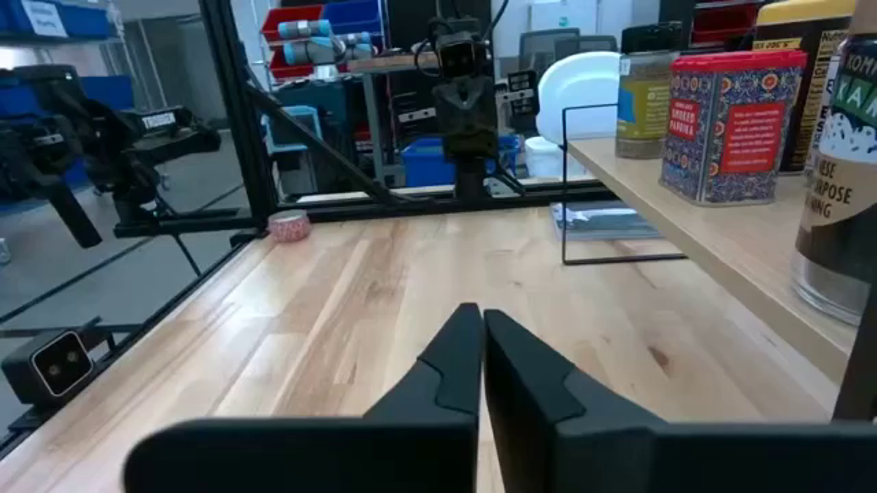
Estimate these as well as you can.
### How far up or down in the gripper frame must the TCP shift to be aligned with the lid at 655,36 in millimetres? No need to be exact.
91 mm up.

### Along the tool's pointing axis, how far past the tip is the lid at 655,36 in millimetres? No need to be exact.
Roughly 284 mm ahead of the tips.

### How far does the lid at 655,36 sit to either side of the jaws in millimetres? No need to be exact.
Should be 156 mm to the right.

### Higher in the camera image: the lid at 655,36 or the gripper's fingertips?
The lid at 655,36 is higher in the camera image.

